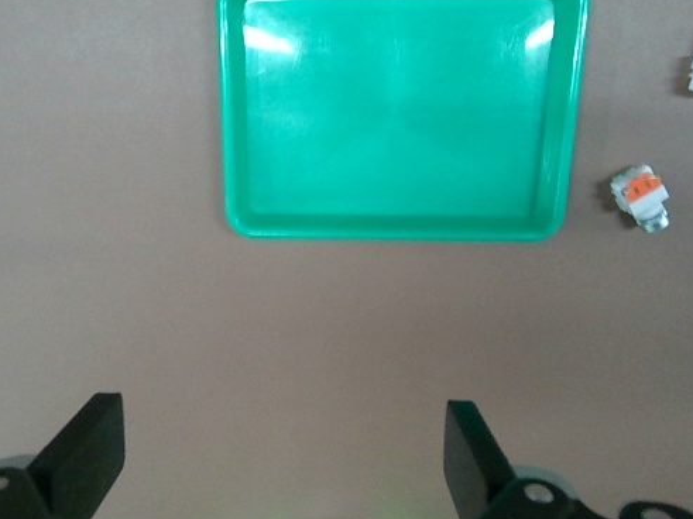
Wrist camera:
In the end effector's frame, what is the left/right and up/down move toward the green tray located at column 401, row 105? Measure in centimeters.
9.0cm to the right, 14.7cm up.

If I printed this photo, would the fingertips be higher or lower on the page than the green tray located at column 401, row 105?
Lower.

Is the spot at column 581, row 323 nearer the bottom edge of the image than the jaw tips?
No.

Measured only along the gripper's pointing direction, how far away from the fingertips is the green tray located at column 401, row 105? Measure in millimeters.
388mm.

